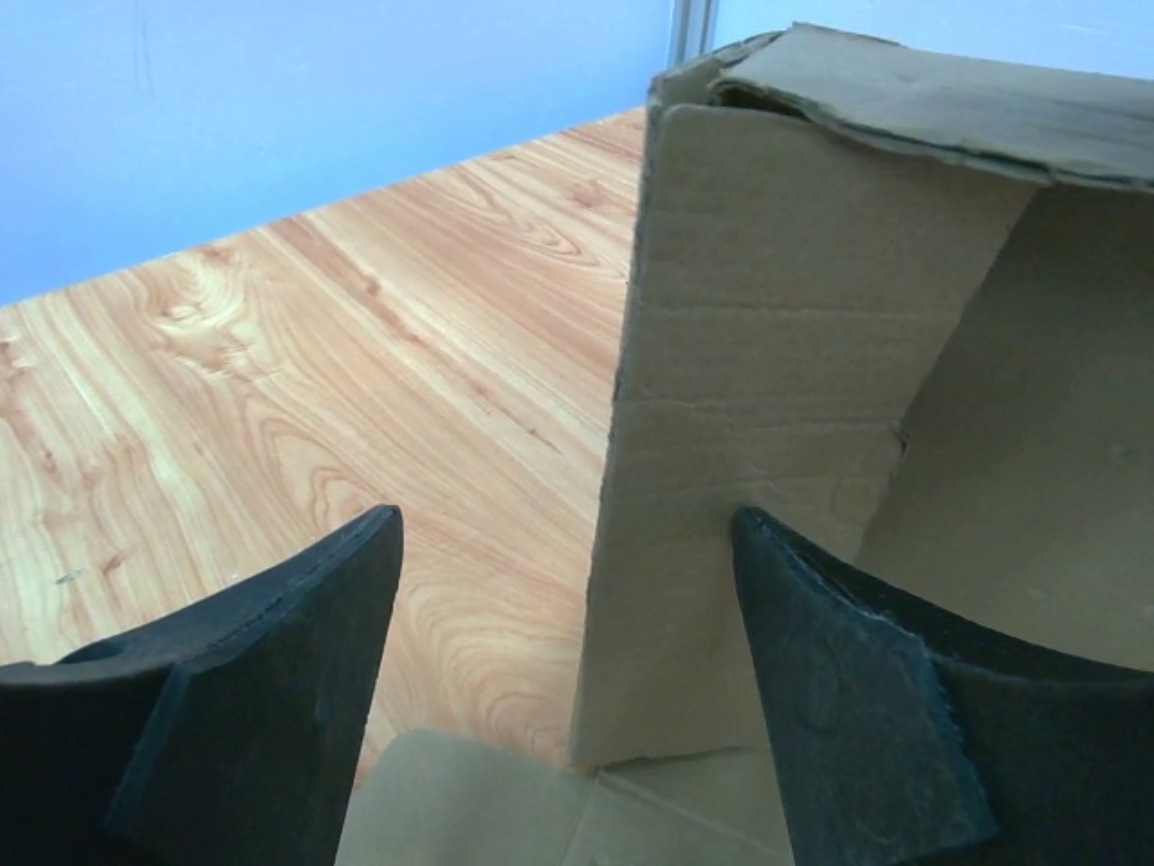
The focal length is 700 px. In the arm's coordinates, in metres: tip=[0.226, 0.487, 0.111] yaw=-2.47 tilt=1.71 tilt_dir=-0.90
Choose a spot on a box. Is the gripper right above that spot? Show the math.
Box: at (888, 341)
Spot straight below the gripper: (542, 731)
Error right in the picture ≈ 0.060 m
Error up in the picture ≈ 0.001 m
Picture right, in the arm's axes = (cos(yaw), sin(yaw)) = (cos(-2.47), sin(-2.47)) = (-0.783, -0.622)
Picture up, in the arm's axes = (-sin(yaw), cos(yaw)) = (0.622, -0.783)
Move = error right × picture right + error up × picture up = 0.060 × (-0.783, -0.622) + 0.001 × (0.622, -0.783) = (-0.046, -0.038) m
Target = tip + move = (0.226, 0.487) + (-0.046, -0.038) = (0.180, 0.449) m
Distance to move = √((-0.046)² + (-0.038)²) = 0.060 m
Lined up (within 0.02 m)? 0.060 ≥ 0.02, so no
